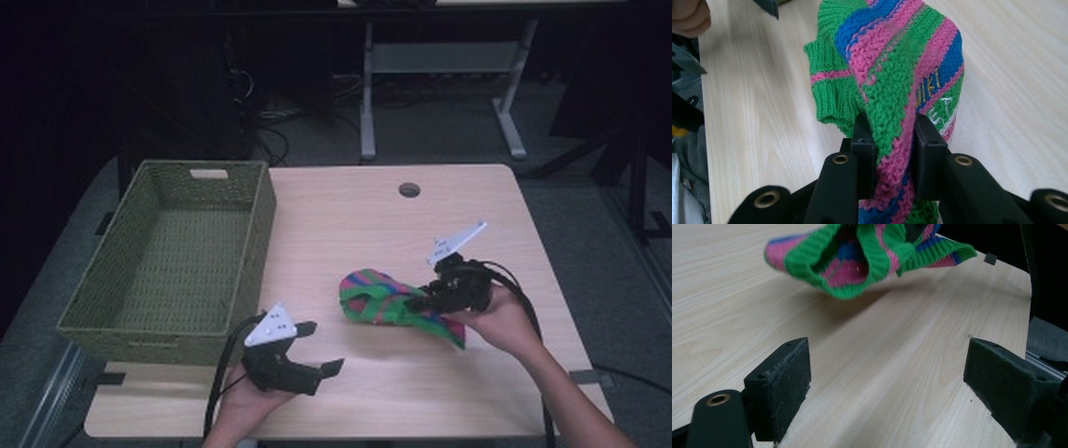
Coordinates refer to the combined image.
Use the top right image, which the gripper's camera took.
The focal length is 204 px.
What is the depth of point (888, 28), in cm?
9.3
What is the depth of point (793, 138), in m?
0.204
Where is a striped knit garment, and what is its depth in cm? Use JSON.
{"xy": [896, 70], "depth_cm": 8.5}
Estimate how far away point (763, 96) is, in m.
0.233
